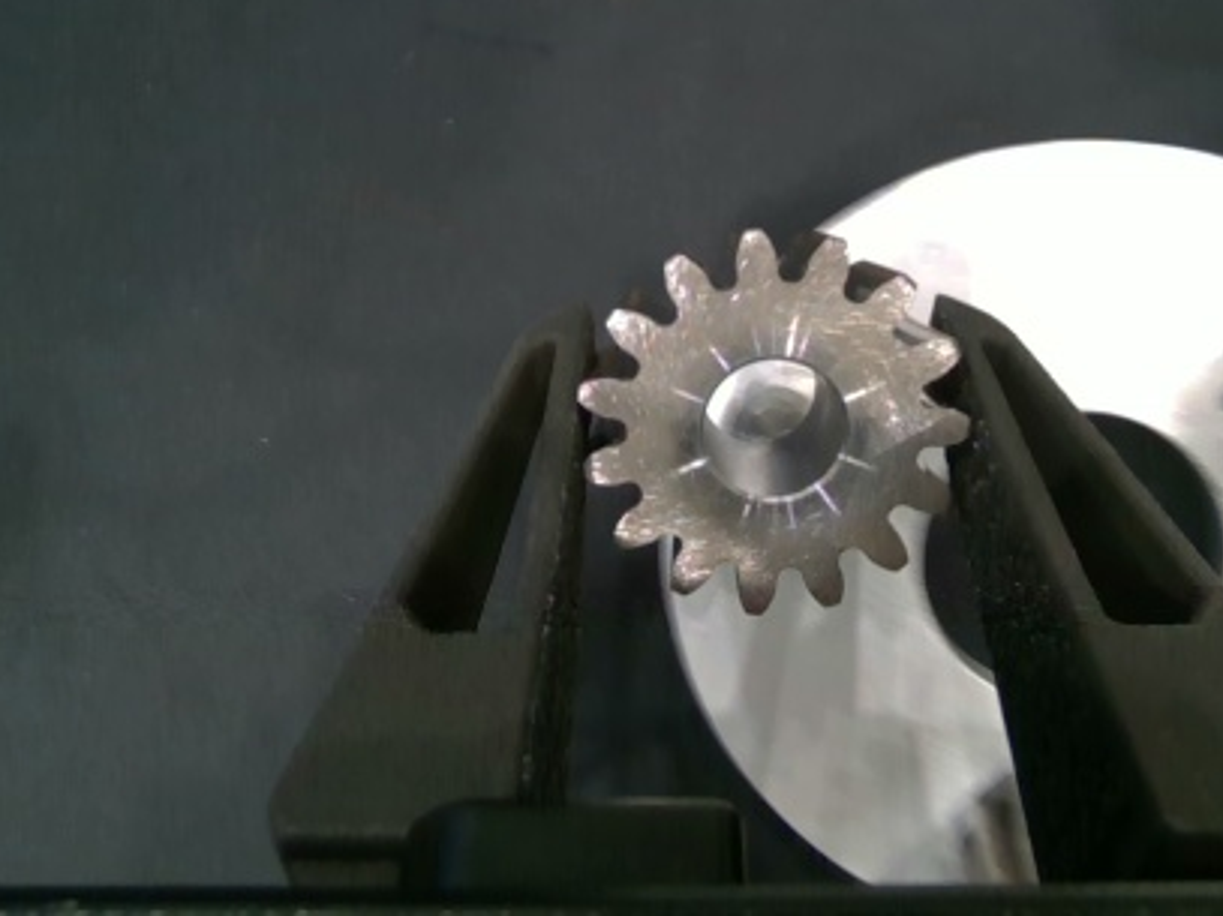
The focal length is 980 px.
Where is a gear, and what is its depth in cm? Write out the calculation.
Location: (779, 415)
Opposite edges: (752, 232), (792, 569)
Size in pixels = √((792 - 752)² + (569 - 232)²) = 339 px
Actual size ≈ 3.7 cm
Depth = focal length × actual size / size in pixels = 980 × 3.7 / 339 = 10.7 cm
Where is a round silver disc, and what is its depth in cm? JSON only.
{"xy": [1125, 244], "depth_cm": 15.3}
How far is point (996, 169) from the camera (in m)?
0.154
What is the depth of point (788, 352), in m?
0.103
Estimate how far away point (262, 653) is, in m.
0.197
